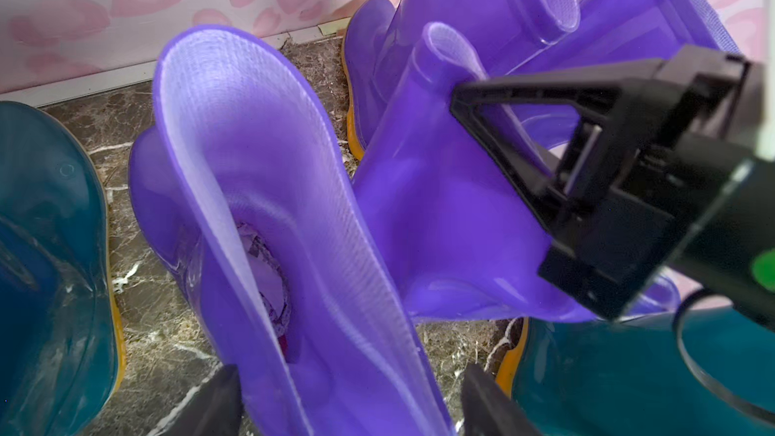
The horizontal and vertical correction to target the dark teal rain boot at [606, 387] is 10 inches to the right and 8 inches down.
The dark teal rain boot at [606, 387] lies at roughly 12 inches from the camera.
